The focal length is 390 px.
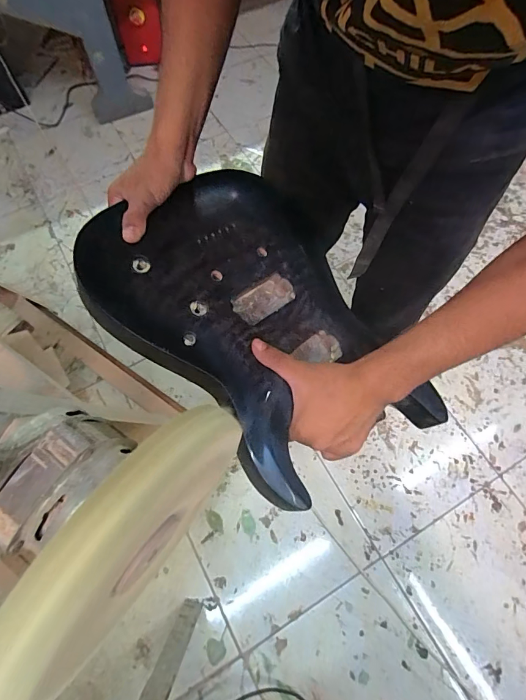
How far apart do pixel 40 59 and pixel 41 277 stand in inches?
44.99

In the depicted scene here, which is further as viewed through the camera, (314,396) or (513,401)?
(513,401)

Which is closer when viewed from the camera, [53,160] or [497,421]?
[497,421]

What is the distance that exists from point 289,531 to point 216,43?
998mm

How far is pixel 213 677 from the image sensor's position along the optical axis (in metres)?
0.879

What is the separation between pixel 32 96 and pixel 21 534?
1.938 meters

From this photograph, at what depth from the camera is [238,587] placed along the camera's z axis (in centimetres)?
94.9

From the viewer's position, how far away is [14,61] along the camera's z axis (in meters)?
1.646

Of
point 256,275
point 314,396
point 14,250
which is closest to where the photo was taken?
point 314,396

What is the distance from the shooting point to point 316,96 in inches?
18.92

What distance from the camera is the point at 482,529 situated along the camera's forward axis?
1.006m

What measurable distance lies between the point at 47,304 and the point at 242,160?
2.968 feet

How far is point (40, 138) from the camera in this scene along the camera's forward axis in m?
1.548

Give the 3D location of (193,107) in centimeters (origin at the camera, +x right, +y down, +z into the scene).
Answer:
(-7.6, -26.6, 43.0)

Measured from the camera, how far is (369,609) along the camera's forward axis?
930 mm

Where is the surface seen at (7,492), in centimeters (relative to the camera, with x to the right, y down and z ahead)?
(-20.6, 11.5, 31.6)

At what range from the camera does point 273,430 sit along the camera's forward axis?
1.312 feet

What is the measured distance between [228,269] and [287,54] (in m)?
0.294

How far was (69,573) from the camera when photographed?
0.223 meters

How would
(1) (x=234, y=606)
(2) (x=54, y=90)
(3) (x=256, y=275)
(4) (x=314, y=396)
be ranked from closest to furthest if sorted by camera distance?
(4) (x=314, y=396), (3) (x=256, y=275), (1) (x=234, y=606), (2) (x=54, y=90)

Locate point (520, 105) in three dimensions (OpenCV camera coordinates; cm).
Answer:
(27.3, -25.9, 41.6)

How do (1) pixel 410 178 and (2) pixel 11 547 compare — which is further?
(1) pixel 410 178

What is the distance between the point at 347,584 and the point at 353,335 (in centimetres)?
77.0
